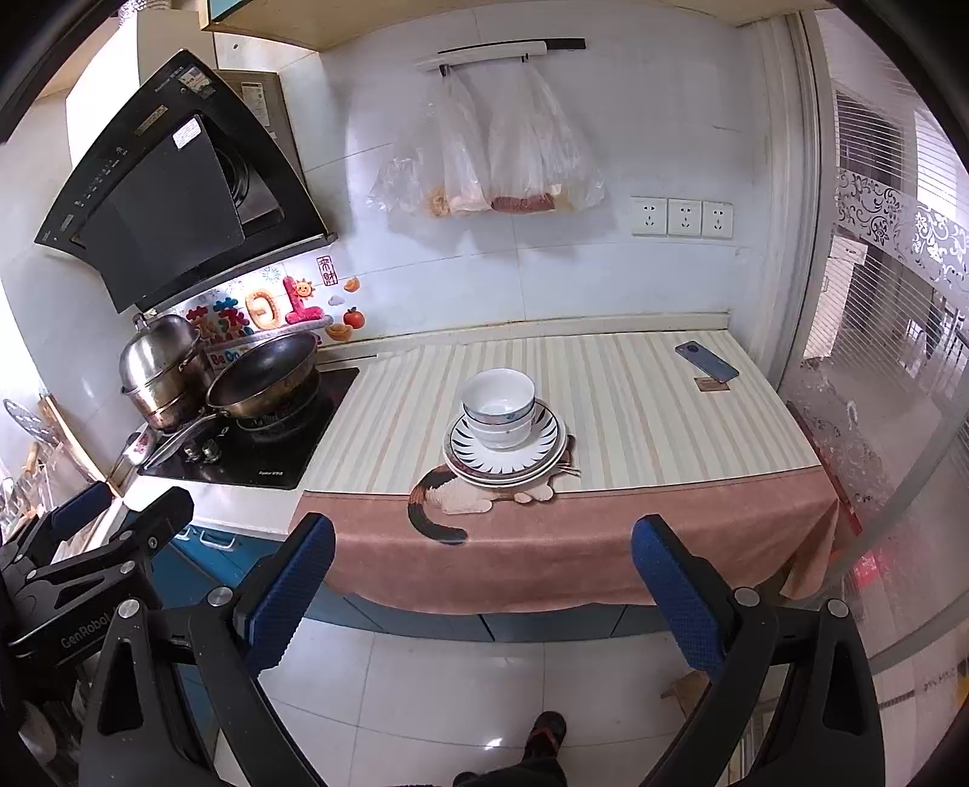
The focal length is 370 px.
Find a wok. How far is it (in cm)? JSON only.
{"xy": [264, 375], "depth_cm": 82.8}
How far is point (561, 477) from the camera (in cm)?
57.4
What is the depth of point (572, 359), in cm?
82.2
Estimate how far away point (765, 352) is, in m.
0.699
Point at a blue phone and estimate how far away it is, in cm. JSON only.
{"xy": [691, 351], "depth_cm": 76.2}
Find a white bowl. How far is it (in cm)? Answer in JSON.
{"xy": [496, 395], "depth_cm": 61.0}
